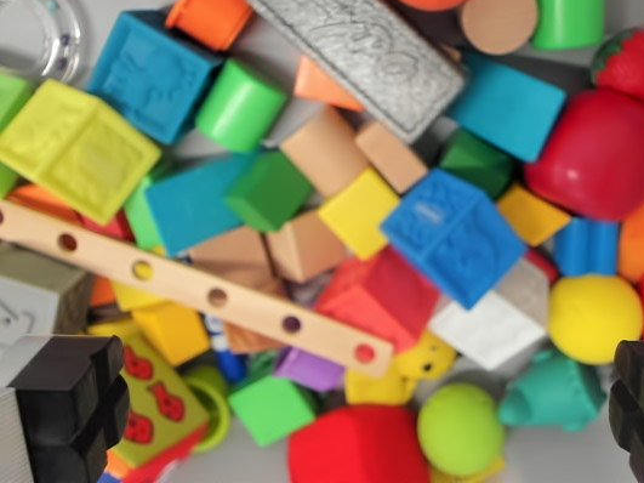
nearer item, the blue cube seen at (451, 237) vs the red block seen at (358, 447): The blue cube
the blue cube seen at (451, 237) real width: 2.9 inches
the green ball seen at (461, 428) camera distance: 16.5 inches
